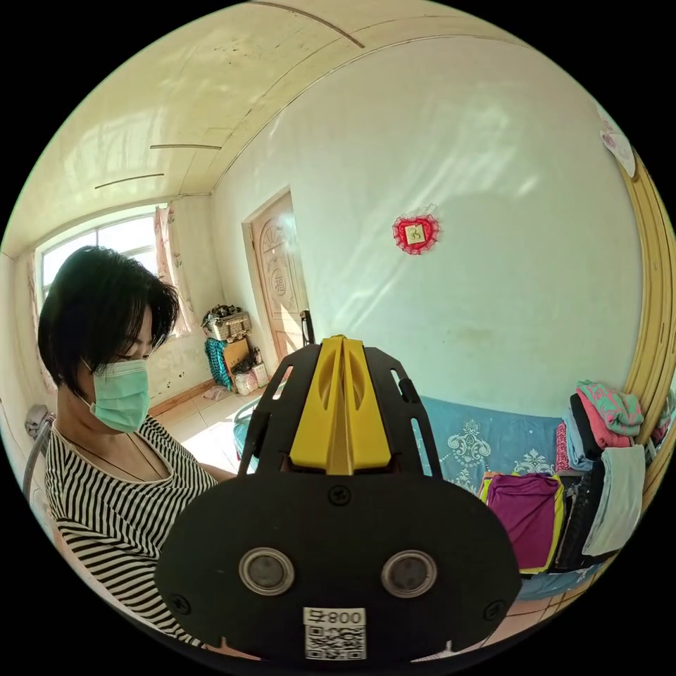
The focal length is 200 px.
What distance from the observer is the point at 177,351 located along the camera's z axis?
3217 mm

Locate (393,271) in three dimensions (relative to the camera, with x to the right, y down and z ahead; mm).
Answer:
(451, -614, 1586)

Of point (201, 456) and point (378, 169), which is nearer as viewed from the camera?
point (378, 169)

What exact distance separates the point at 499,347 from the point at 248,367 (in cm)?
375.3

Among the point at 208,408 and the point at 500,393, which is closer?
the point at 500,393

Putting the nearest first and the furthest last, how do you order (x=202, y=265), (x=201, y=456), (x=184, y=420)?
(x=201, y=456)
(x=184, y=420)
(x=202, y=265)

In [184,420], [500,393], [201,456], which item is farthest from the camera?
[184,420]

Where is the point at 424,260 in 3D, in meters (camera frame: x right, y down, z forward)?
(0.660, -0.643, 1.381)

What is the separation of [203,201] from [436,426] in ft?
19.68

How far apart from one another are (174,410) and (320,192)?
174.01 inches

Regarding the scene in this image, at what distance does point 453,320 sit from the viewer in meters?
1.37

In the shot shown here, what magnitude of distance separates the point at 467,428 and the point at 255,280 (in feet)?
11.89

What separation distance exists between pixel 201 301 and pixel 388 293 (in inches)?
156.84

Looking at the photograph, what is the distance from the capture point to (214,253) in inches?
147.42

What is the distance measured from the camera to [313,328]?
246.4 centimetres

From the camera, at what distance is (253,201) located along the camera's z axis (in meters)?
2.57

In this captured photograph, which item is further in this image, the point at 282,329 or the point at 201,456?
the point at 282,329

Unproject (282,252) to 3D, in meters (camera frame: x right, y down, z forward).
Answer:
(-0.853, -1.324, 2.629)

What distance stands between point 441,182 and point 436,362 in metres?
1.45

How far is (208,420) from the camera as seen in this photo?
106.33 inches

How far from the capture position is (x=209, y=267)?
3691 mm

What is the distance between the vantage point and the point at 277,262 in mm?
2754

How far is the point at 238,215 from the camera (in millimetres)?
2943
